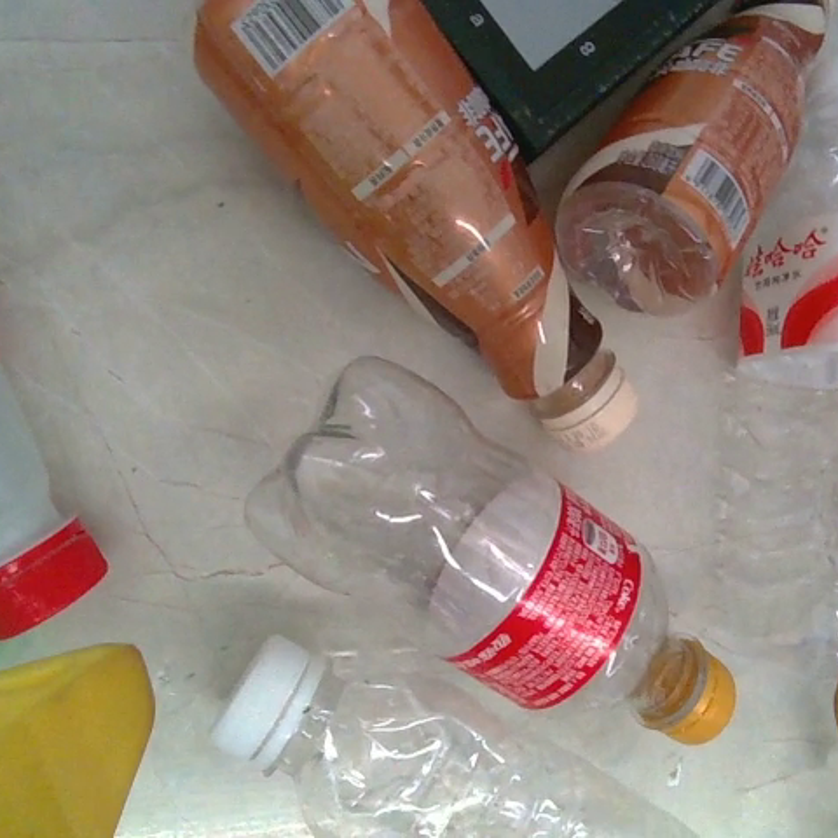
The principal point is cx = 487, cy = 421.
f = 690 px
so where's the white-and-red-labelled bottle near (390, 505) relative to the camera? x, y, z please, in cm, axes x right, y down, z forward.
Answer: [-2.4, 2.0, 16.6]
